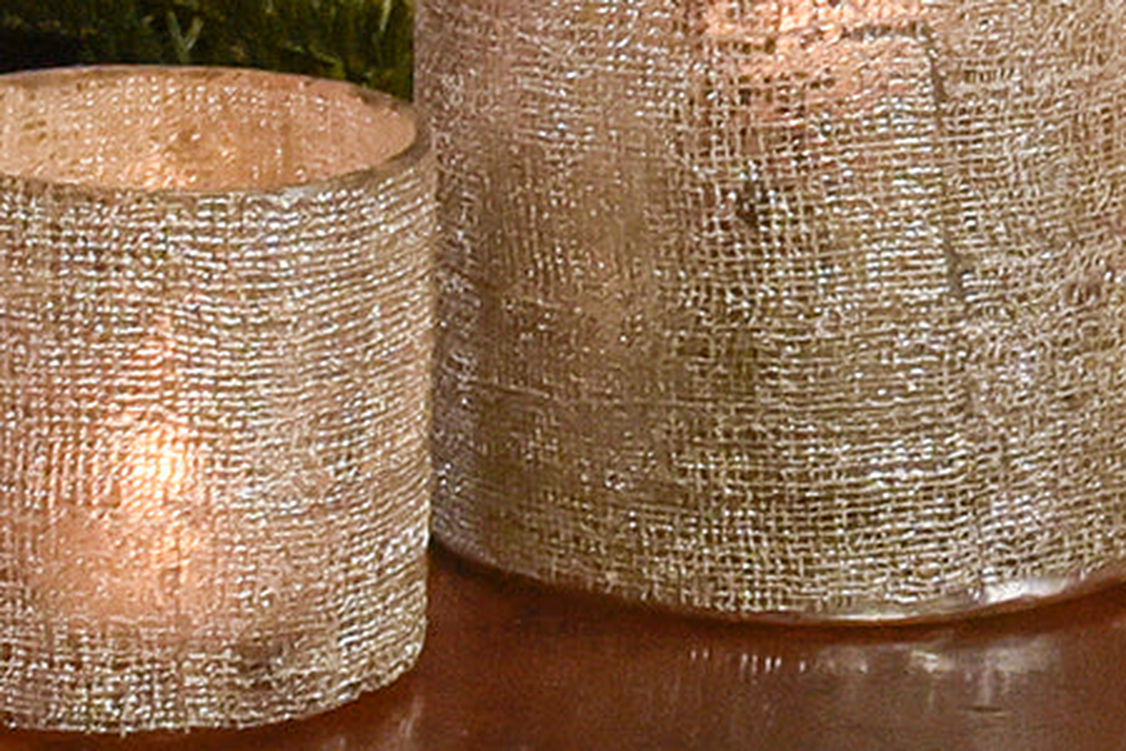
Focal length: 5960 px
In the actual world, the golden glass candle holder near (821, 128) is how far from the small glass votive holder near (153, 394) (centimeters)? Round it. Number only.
11
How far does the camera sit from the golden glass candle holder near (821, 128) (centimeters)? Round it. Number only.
88
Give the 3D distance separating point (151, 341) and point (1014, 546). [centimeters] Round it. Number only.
14
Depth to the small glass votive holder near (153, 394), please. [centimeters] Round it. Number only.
85
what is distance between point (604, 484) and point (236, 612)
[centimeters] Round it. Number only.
7
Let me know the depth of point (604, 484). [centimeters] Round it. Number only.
90
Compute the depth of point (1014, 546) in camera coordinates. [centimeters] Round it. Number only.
90
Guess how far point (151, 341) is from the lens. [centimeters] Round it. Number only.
85
